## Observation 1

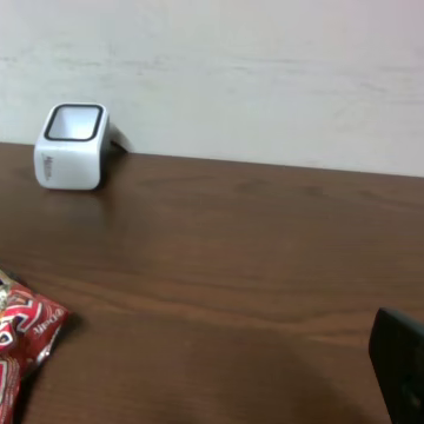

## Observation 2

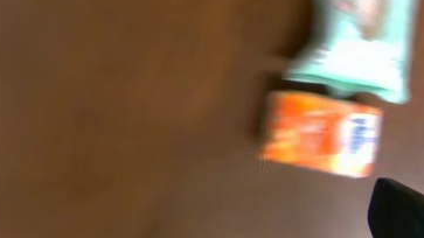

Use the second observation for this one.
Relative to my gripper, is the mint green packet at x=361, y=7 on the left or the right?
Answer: Right.
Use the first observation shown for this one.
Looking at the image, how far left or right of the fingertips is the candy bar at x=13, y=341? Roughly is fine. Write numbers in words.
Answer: Left: ten centimetres.
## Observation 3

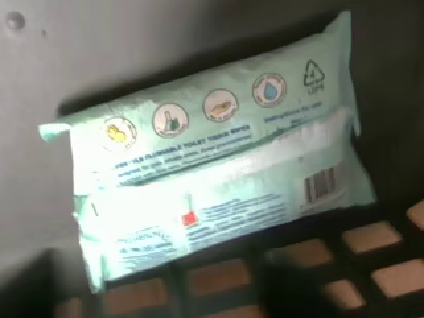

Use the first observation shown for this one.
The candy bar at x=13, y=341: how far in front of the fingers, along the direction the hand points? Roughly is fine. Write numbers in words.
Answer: Twelve centimetres.
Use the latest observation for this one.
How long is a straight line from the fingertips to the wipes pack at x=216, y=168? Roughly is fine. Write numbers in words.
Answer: Seven centimetres.
